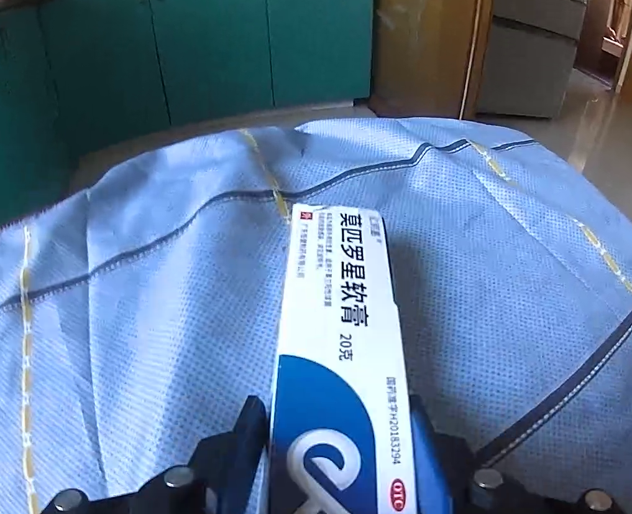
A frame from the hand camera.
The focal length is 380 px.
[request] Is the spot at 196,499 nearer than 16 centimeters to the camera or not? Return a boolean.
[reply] True
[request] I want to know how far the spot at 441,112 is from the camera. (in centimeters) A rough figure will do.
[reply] 113 centimeters, roughly.
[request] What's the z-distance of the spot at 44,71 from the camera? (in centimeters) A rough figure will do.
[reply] Roughly 100 centimeters from the viewpoint.
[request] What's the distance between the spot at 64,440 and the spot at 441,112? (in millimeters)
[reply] 1253 millimeters
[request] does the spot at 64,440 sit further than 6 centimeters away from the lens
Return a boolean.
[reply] True
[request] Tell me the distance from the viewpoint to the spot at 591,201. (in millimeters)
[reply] 226 millimeters.
